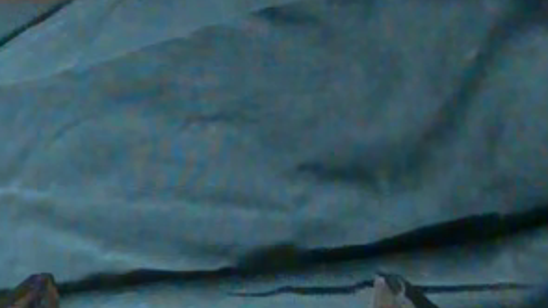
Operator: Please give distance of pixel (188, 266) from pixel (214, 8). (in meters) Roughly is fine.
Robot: Approximately 0.09 m.
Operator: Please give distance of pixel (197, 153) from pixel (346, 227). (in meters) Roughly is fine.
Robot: Approximately 0.05 m.
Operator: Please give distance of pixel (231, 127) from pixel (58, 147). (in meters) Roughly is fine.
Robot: Approximately 0.08 m.
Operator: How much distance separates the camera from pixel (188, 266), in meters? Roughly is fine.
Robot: Approximately 0.21 m.
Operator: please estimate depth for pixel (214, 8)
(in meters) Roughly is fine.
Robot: Approximately 0.17 m.
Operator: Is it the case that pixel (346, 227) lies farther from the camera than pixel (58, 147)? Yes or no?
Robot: No.
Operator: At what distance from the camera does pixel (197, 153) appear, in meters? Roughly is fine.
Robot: Approximately 0.20 m.
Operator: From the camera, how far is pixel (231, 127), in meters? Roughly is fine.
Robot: Approximately 0.19 m.
